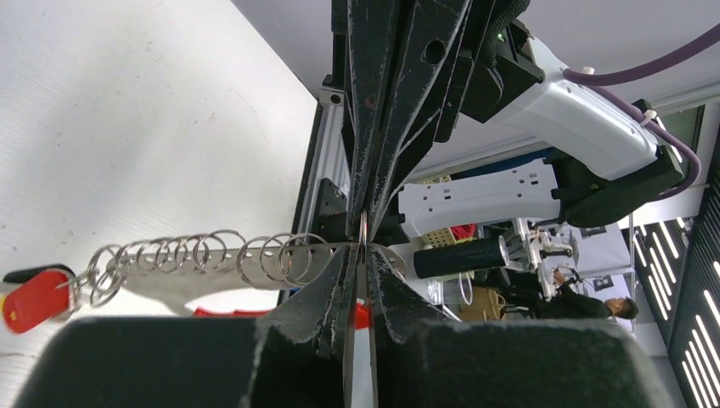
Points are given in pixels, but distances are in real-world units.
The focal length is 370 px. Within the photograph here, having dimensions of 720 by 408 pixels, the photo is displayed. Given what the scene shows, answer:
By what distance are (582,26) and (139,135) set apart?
0.616 meters

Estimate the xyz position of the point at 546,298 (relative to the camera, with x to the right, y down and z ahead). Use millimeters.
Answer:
(1905, 955, 3853)

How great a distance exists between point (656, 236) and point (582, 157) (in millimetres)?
4516

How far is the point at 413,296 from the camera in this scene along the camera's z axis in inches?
3.61

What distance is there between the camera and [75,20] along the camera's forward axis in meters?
0.327

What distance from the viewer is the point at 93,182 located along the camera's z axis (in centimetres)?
30.9

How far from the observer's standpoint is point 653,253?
3896 millimetres

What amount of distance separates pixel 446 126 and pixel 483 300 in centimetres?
379.1

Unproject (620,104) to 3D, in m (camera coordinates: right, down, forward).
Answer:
(0.240, -0.097, 0.343)

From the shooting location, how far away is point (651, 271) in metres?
3.948

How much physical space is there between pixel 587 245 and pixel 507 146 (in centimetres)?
382.4

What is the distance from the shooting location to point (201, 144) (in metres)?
0.419

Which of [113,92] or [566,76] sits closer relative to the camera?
[566,76]

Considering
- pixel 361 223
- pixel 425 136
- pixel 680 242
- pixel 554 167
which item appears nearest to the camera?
pixel 361 223

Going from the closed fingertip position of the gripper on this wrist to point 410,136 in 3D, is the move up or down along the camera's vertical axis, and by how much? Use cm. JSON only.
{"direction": "up", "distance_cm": 5.2}

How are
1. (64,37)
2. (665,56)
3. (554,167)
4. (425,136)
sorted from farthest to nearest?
(554,167) → (64,37) → (665,56) → (425,136)

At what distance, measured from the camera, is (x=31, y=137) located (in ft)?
0.914

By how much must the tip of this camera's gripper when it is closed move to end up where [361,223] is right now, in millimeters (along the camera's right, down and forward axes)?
(0, -12, 5)

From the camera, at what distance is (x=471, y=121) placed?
746 mm

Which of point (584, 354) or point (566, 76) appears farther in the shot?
point (566, 76)

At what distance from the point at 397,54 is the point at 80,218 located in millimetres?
290

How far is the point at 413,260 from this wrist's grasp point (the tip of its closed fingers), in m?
0.756

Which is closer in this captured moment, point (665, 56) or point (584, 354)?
point (584, 354)

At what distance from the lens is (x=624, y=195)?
1.307ft

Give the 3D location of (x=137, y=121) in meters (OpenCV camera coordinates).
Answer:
(-0.222, -0.085, 0.357)

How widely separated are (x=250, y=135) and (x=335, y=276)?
430 millimetres

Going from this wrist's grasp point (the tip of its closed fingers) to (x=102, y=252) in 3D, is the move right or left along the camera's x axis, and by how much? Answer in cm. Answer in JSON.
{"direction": "left", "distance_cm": 21.6}
